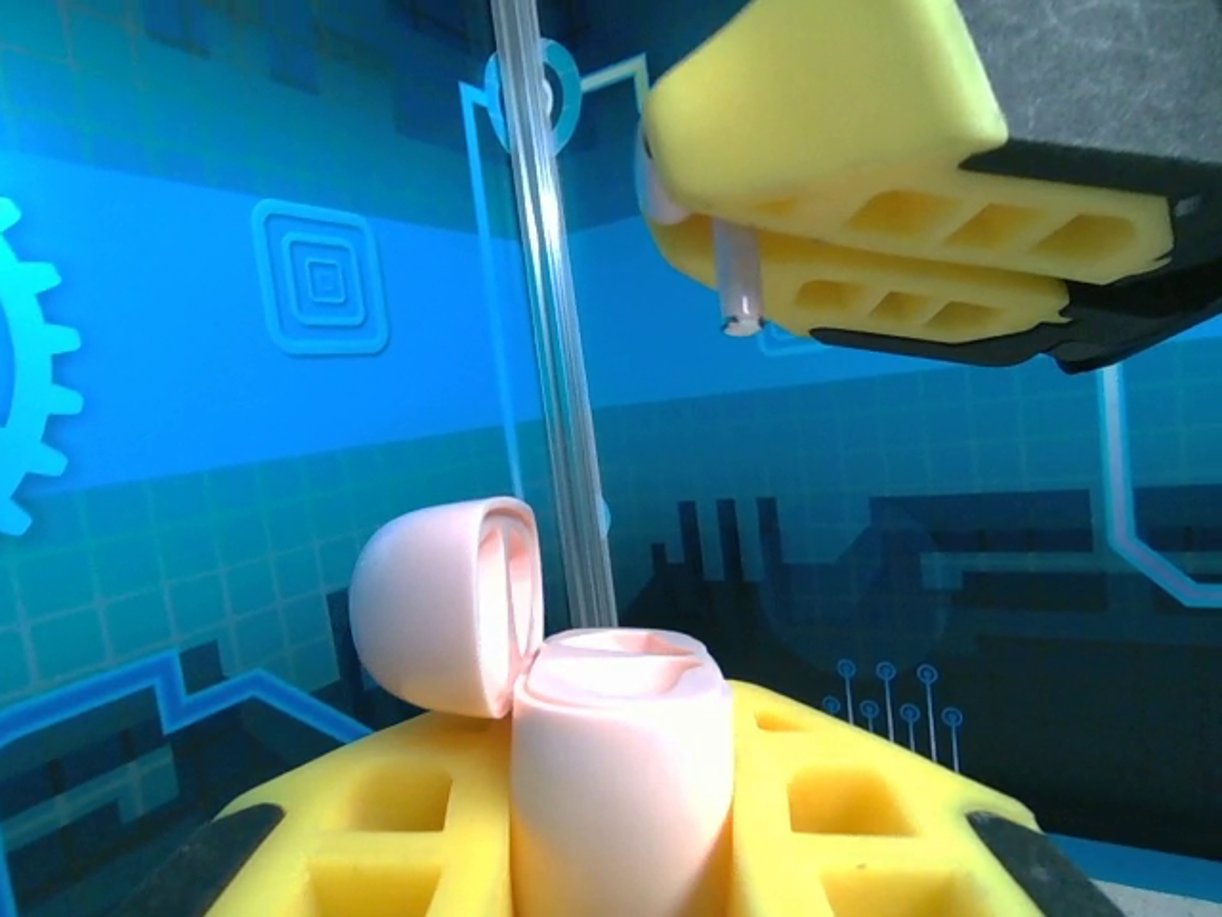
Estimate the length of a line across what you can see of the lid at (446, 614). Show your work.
Actual span ≈ 1.9 cm
Edges: (446, 505), (446, 711)
Span in the image = 711 − 505 = 206 px
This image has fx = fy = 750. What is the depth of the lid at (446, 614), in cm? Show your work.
Distance from the camera = focal length × actual span / span in the image = 750 × 1.9 / 206 = 6.9 cm
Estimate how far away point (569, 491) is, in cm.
81.3
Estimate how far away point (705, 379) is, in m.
0.745
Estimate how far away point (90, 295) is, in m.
0.437
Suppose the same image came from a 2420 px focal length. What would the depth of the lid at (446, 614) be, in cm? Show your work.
Distance from the camera = focal length × actual span / span in the image = 2420 × 1.9 / 206 = 22.3 cm
